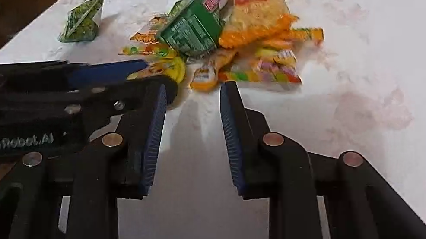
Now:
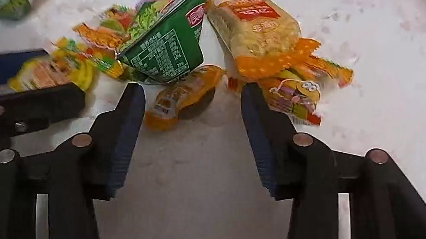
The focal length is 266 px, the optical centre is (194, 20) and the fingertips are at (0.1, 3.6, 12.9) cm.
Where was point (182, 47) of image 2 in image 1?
[205, 27]
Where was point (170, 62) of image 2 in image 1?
[197, 39]
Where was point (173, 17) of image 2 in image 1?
[193, 6]
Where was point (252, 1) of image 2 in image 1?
out of view
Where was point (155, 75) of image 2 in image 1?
[188, 51]
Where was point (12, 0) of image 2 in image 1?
[82, 24]
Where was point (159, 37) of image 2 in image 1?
[185, 22]
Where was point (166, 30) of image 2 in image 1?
[189, 16]
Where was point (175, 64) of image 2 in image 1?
[202, 41]
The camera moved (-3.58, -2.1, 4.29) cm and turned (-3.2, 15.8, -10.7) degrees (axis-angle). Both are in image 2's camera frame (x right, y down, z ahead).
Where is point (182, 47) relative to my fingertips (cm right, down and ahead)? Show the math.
Same point in image 1: (205, 27)
Lens distortion: small
Without the rotation = (205, 27) rotated by (3.2, -15.8, 10.7) degrees = (131, 7)
Parallax in x = 131 - 182 = -51 px
Pixels from centre = 131 - 194 = -63 px
Depth = (focal length * move right - pixels from centre * move ahead) / parallax = (266 * (-3.58) - (-63) * 4.29) / (-51) = (-952.28 - (-270.27)) / (-51) = -682.01 / (-51) = 13.4 cm
Right of the camera = (x - centre x) * depth / focal length = (182 - 194) * 13.4 / 266 = -0.6 cm
Down from the camera = (y - centre y) * depth / focal length = (47 - 20) * 13.4 / 266 = 1.4 cm
Offset = (right, down, depth) - fingertips = (-0.6, 1.4, 13.4) - (0.1, 3.6, 12.9) = (-0.7, -2.2, 0.5) cm
Between the fingers? no
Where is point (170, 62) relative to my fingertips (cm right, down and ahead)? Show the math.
Same point in image 1: (197, 39)
Lens distortion: small
Without the rotation = (197, 39) rotated by (3.2, -15.8, 10.7) degrees = (120, 18)
Parallax in x = 120 - 170 = -50 px
Pixels from centre = 120 - 194 = -74 px
Depth = (focal length * move right - pixels from centre * move ahead) / parallax = (266 * (-3.58) - (-74) * 4.29) / (-50) = (-952.28 - (-317.46)) / (-50) = -634.82 / (-50) = 12.7 cm
Right of the camera = (x - centre x) * depth / focal length = (170 - 194) * 12.7 / 266 = -1.1 cm
Down from the camera = (y - centre y) * depth / focal length = (62 - 20) * 12.7 / 266 = 2.0 cm
Offset = (right, down, depth) - fingertips = (-1.1, 2.0, 12.7) - (0.1, 3.6, 12.9) = (-1.2, -1.6, -0.2) cm
Between the fingers? maybe
